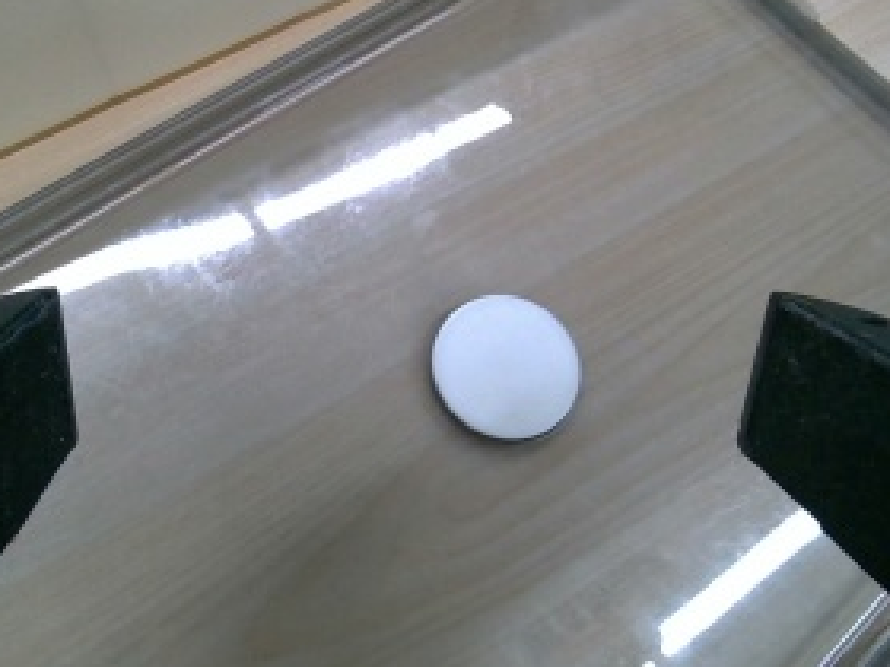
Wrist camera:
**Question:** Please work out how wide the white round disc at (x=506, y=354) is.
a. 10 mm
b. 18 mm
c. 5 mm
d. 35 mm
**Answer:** d.

